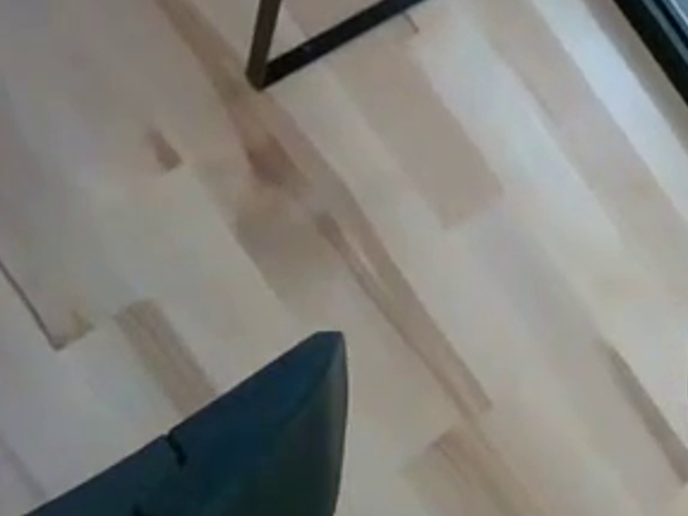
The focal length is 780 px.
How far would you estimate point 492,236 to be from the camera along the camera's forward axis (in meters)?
0.40

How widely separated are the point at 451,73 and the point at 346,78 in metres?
0.06

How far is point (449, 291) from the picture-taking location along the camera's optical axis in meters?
0.39

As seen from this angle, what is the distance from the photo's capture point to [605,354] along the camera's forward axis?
15.93 inches

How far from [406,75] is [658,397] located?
8.71 inches

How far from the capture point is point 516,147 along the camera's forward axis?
419 millimetres

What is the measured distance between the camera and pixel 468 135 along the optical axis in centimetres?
41.4

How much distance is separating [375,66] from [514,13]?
0.312ft

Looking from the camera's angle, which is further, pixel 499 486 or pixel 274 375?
pixel 499 486

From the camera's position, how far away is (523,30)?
0.44 meters

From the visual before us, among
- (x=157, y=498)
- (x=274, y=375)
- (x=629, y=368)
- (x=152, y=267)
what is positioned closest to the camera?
(x=157, y=498)

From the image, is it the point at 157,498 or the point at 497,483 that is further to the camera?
the point at 497,483

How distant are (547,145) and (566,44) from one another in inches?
2.65

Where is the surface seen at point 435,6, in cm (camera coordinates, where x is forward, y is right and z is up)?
(42.6, 5.1, 14.0)

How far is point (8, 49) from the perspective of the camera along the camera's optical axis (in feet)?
1.21

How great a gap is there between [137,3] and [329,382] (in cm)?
34.1

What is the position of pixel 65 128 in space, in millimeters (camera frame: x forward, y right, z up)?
(368, -121, 58)

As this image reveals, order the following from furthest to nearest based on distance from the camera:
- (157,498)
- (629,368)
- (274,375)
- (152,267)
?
(629,368)
(152,267)
(274,375)
(157,498)

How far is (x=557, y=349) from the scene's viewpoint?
39.9 centimetres

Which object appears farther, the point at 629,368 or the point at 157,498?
the point at 629,368

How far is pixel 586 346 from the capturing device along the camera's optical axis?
403 millimetres

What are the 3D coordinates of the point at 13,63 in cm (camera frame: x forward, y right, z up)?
(36.9, -14.4, 8.7)
